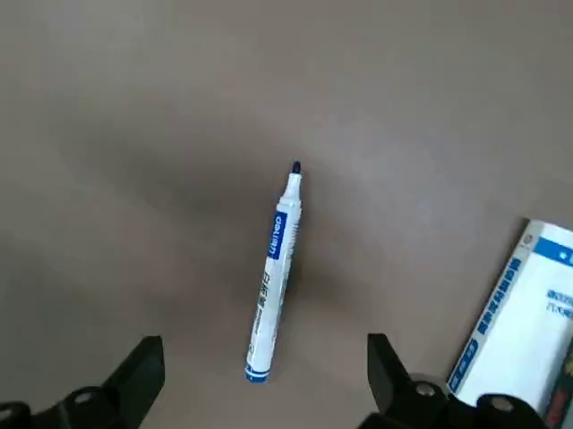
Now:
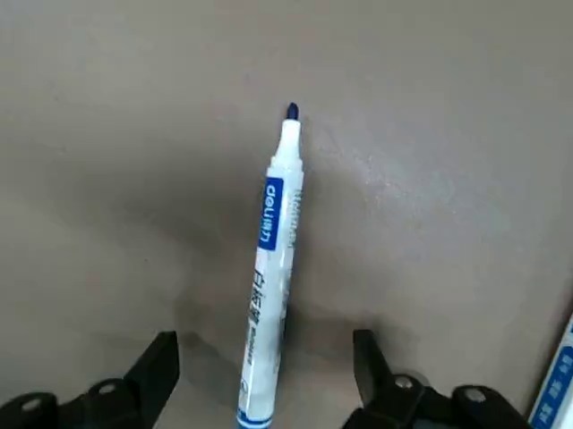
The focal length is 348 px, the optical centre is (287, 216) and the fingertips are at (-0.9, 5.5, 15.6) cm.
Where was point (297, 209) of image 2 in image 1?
[295, 233]
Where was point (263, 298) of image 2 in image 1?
[268, 290]
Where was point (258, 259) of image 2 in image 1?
[267, 264]
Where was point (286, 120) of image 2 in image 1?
[291, 173]
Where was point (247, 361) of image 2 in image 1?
[254, 331]
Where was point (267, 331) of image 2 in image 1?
[270, 312]
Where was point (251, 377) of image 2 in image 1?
[256, 343]
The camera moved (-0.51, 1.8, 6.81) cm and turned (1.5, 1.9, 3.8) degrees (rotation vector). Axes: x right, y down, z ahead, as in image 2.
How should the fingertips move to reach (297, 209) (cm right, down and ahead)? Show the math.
Match in image 1: (295, 233)
Lens distortion: small
Corrected for the turn = (295, 233) rotated by (-1.5, -1.9, -3.8) degrees = (285, 242)
Disparity in y = 242 − 209 = 33 px
Pixels from centre = 242 − 216 = 26 px
Depth = (focal length × move down − pixels from centre × move ahead) ÷ disparity = (348 × 1.8 − 26 × 6.81) ÷ 33 = (626.4 − 177.06) ÷ 33 = 449.34 ÷ 33 = 13.6 cm
Right of the camera = (x − centre x) × depth ÷ focal length = (297 − 287) × 13.6 ÷ 348 = 0.4 cm
Down from the camera = (y − centre y) × depth ÷ focal length = (209 − 216) × 13.6 ÷ 348 = -0.3 cm
From the fingertips = (right, down, depth) − fingertips = (0.4, -0.3, 13.6) − (-0.9, 5.5, 15.6) = (1.3, -5.8, -2.0) cm
Would the fingertips close on that exact spot? no
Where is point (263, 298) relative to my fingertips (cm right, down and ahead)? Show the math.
Match in image 1: (268, 290)
Lens distortion: small
Corrected for the turn = (268, 290) rotated by (-1.5, -1.9, -3.8) degrees = (262, 301)
Disparity in y = 301 − 298 = 3 px, too small to triangulate
Estimated depth ≈ 13.7 cm
Right of the camera = (x − centre x) × depth ÷ focal length = (263 − 287) × 13.7 ÷ 348 = -0.9 cm
Down from the camera = (y − centre y) × depth ÷ focal length = (298 − 216) × 13.7 ÷ 348 = 3.2 cm
From the fingertips = (right, down, depth) − fingertips = (-0.9, 3.2, 13.7) − (-0.9, 5.5, 15.6) = (0.0, -2.3, -1.9) cm
Would the fingertips close on that exact spot? no
